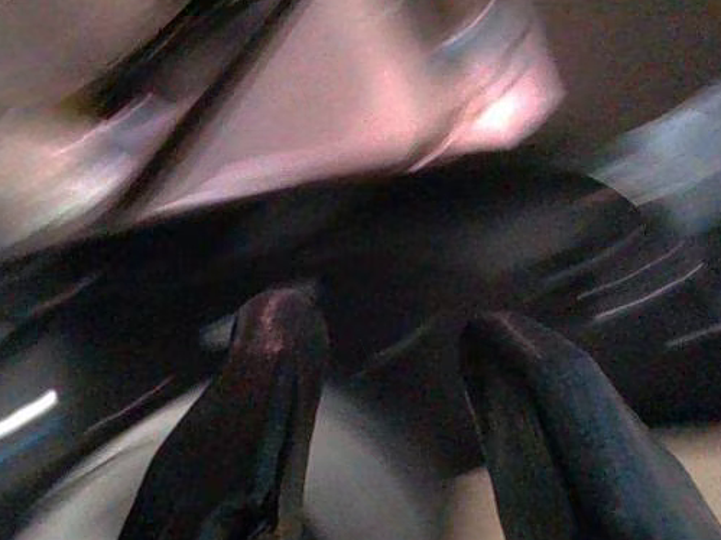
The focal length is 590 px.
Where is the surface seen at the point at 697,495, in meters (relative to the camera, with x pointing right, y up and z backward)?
(0.035, -0.024, -0.063)

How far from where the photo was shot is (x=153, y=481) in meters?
0.062

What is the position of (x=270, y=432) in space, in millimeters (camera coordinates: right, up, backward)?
(-10, -18, -66)

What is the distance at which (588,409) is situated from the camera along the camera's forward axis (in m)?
0.069

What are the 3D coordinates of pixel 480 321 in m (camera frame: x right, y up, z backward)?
(0.020, -0.008, -0.097)

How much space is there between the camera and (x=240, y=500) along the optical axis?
0.195 feet

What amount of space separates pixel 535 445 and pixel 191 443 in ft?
0.131

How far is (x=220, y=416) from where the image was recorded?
0.067 meters

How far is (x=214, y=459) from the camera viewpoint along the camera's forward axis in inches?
2.48

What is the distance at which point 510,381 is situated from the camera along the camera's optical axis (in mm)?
81

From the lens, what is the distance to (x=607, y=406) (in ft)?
0.228

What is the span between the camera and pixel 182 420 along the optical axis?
0.224 ft

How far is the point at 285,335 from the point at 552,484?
1.54 inches

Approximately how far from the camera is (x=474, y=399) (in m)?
0.099
